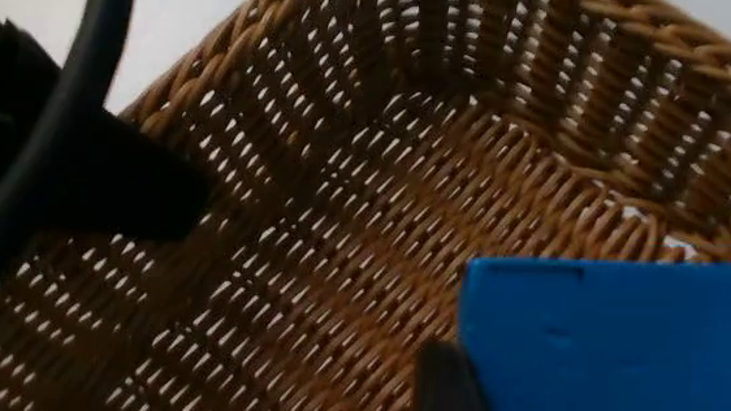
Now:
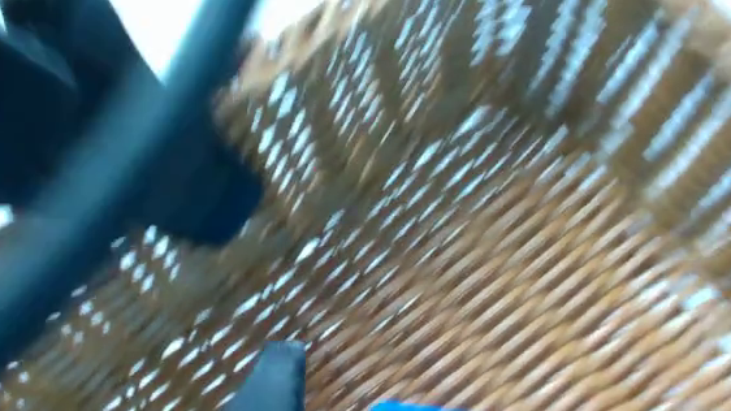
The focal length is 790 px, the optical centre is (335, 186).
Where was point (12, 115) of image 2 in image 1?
out of view
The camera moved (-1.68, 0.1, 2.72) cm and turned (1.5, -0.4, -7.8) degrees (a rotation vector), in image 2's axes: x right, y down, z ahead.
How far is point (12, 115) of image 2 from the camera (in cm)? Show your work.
In image 1: out of view, so can't triangulate
Depth: about 15.0 cm
